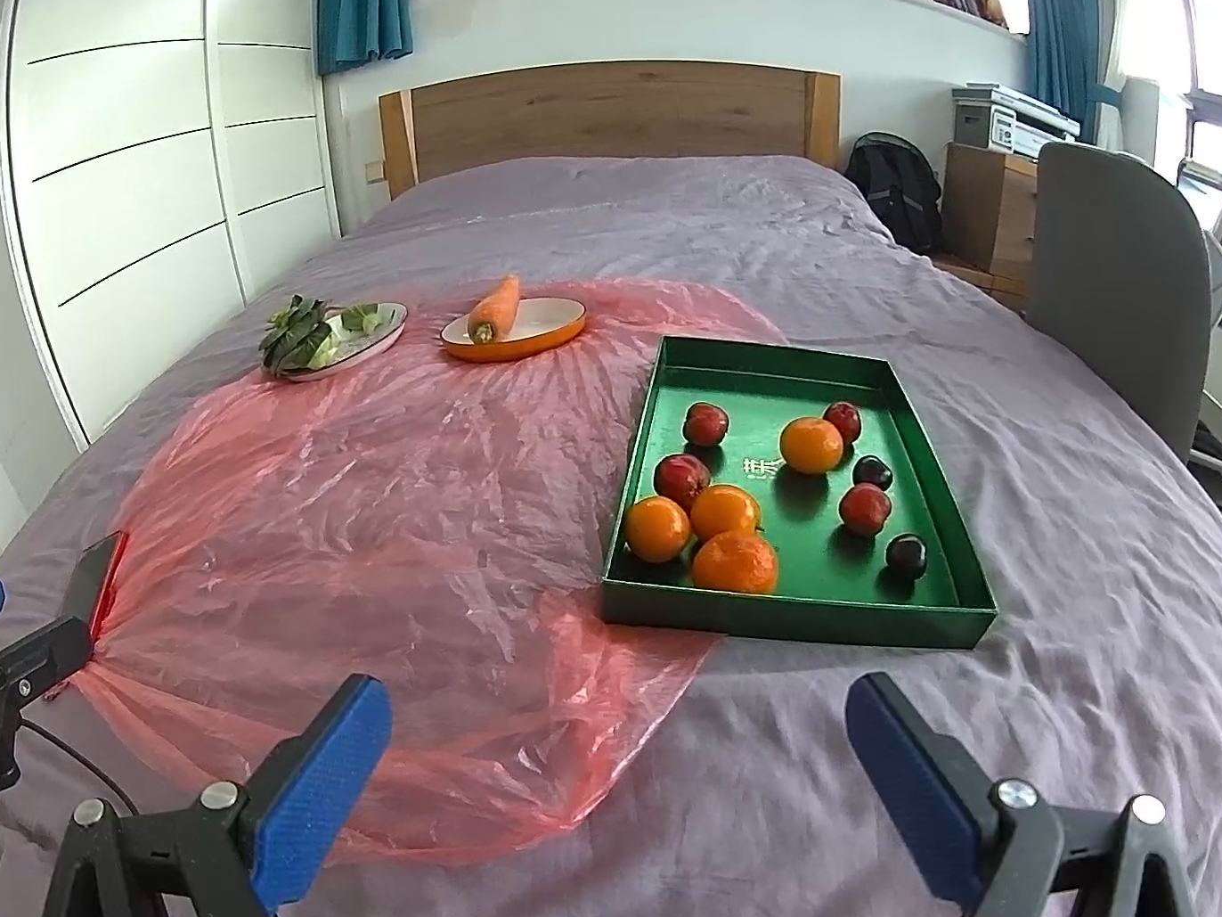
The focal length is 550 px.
The orange at pixel <735, 561> measures 0.044 metres across.
In this photo, of the orange at pixel <735, 561> and the pale plate at pixel <533, 340>, the more distant one is the pale plate.
The camera sees the green tray at a depth of 0.481 metres.
